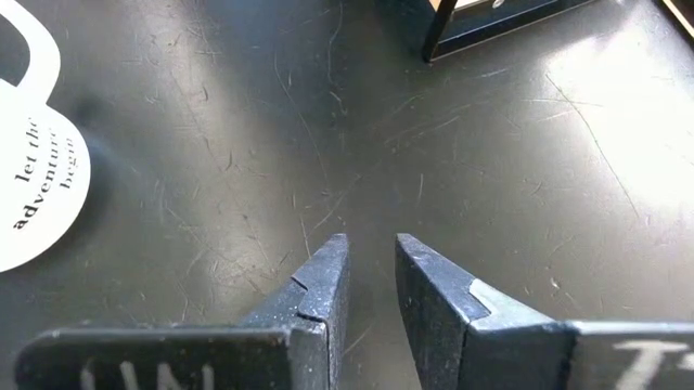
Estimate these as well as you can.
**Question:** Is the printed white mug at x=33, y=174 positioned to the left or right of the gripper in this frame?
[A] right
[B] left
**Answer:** [B] left

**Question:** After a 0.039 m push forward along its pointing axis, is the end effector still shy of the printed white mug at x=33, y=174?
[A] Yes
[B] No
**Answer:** [A] Yes

